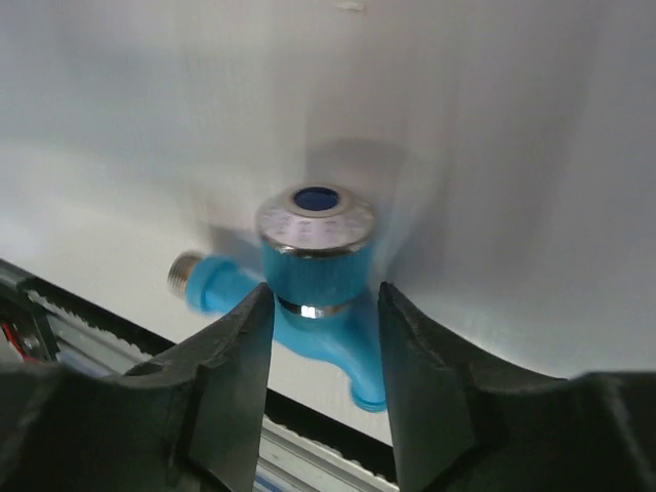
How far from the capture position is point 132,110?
189 millimetres

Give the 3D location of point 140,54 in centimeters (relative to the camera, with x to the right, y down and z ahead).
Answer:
(-8.2, -8.3, 17.2)

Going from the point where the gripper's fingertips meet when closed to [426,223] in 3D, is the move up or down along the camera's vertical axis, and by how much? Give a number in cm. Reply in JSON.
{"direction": "up", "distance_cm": 2.4}

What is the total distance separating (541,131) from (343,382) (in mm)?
132

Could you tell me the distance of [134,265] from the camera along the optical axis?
243 mm

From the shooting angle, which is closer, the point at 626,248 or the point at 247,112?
the point at 626,248

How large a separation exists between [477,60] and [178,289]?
15.7 cm

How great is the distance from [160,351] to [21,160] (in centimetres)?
16.1

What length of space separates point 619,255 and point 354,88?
0.090m

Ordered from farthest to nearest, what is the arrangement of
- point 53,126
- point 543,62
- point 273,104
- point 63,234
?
point 63,234 > point 53,126 > point 273,104 > point 543,62

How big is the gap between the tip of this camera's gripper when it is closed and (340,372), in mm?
53

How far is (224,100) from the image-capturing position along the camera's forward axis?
15.7cm

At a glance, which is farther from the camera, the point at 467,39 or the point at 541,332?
the point at 541,332

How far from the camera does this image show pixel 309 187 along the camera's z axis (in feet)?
0.438

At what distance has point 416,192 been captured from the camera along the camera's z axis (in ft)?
0.426

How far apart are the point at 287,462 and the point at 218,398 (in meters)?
0.192

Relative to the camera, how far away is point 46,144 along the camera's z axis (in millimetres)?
243

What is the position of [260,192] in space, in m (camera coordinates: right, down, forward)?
(-0.029, -0.022, 0.166)

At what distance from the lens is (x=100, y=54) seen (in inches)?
7.30

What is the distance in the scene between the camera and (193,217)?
19.5cm

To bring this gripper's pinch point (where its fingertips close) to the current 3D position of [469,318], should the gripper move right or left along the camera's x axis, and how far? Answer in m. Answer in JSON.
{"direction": "right", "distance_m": 0.049}

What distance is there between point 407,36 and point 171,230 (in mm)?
150

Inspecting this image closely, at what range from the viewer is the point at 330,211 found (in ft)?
0.405

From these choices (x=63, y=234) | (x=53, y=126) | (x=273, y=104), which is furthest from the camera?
(x=63, y=234)

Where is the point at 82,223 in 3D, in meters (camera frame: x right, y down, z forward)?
(-0.162, -0.014, 0.258)

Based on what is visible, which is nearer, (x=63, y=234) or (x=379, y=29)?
(x=379, y=29)

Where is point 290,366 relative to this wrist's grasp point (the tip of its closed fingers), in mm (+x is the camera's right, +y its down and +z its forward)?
(-18, 44, 51)
